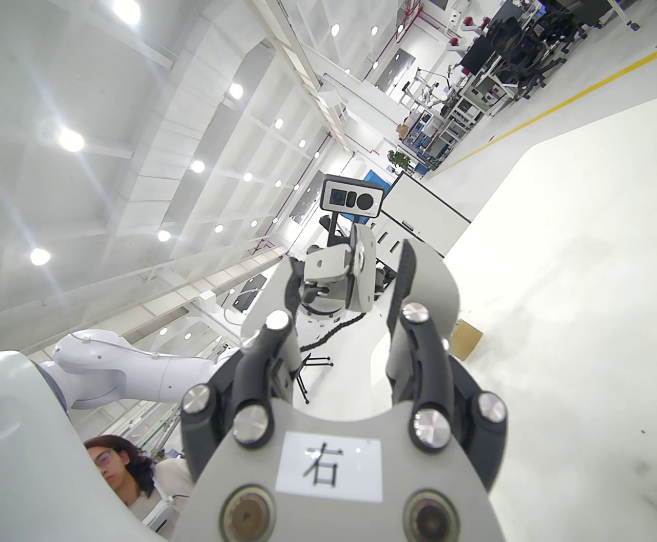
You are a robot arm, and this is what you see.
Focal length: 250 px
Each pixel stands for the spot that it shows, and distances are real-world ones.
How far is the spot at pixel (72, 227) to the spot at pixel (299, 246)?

Best guess: 5.30 meters.

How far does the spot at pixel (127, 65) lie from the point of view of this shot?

Estimated at 2.57 meters.

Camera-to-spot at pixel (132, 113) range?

That's 3.02 meters.

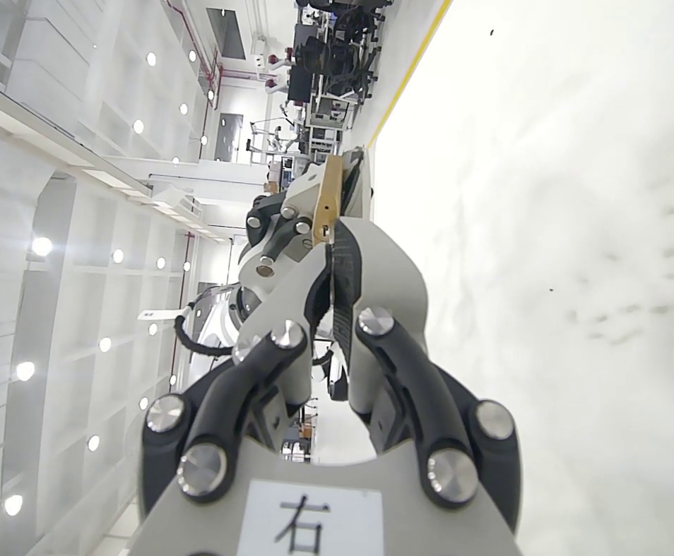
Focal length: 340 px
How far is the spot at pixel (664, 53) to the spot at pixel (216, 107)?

Best guess: 7.78 meters.

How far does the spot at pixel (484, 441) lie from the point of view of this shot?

Estimated at 0.08 meters.

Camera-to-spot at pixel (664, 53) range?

That's 0.16 meters.

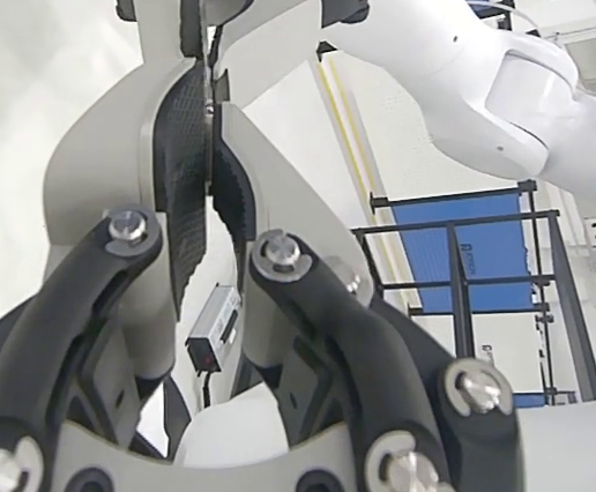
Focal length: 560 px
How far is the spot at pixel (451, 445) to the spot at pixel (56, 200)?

Best guess: 0.07 meters.

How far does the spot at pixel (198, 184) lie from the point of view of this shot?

Estimated at 0.12 meters.

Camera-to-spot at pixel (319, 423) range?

That's 0.09 meters.

